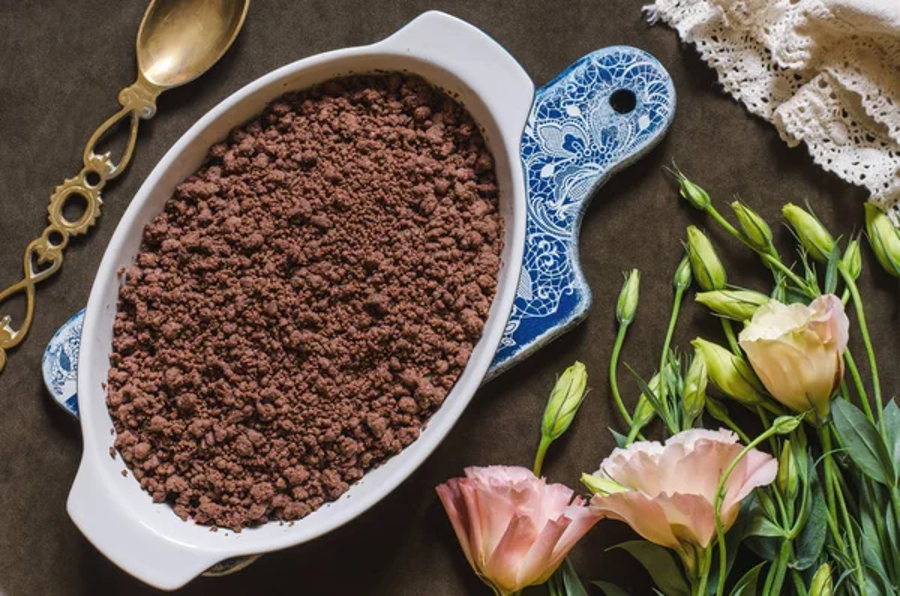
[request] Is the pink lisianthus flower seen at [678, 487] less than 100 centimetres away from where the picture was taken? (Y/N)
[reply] Y
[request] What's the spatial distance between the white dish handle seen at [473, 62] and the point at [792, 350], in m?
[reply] 0.170
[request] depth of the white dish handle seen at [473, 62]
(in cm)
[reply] 57.5
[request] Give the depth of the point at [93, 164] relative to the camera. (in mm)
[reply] 638
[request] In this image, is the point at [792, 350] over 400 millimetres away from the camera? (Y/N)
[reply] Y
